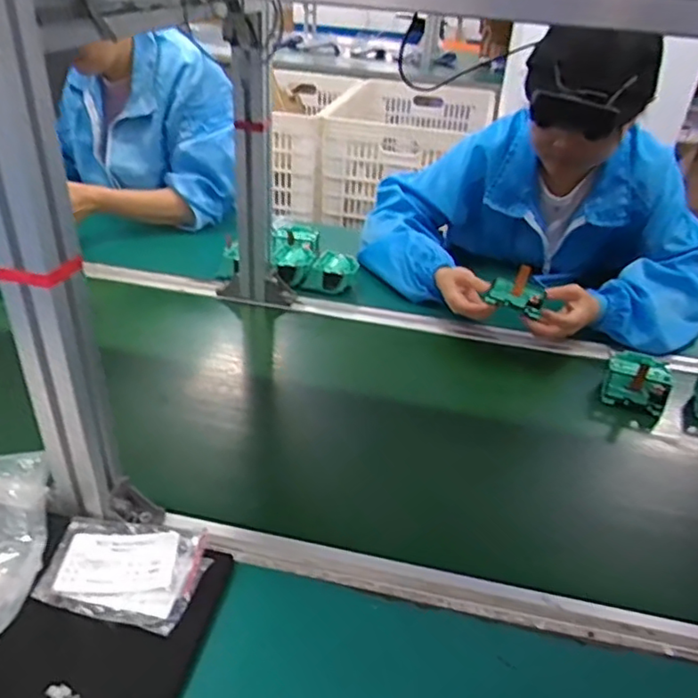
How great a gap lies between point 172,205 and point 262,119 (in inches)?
14.50

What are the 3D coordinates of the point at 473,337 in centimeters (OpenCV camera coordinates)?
(17.9, -1.6, 87.7)

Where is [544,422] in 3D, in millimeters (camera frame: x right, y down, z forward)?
(232, 87, 722)

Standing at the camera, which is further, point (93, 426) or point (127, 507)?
point (127, 507)

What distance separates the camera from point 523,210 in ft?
3.18

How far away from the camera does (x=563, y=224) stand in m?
0.97

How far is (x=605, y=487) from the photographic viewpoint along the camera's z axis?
2.322 feet

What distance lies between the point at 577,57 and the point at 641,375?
1.279 ft

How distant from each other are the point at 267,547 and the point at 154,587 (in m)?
0.10

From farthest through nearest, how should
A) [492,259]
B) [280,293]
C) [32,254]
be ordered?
[492,259]
[280,293]
[32,254]

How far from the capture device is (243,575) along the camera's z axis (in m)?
0.52

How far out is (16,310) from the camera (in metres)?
0.44

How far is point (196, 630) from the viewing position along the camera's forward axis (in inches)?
18.69

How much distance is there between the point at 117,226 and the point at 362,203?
0.78 metres

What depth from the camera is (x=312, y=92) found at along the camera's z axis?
2.17 metres

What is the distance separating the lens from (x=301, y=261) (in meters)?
0.95

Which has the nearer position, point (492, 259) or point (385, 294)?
point (385, 294)

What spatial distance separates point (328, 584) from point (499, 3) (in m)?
0.45

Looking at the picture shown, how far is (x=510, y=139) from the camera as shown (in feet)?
3.15

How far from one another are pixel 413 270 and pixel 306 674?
2.012ft

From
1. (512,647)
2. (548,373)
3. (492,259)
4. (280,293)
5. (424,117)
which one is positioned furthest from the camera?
(424,117)

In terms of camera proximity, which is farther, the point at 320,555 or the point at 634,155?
the point at 634,155

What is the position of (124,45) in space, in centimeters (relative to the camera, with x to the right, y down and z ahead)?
(-38.4, -51.8, 103.9)
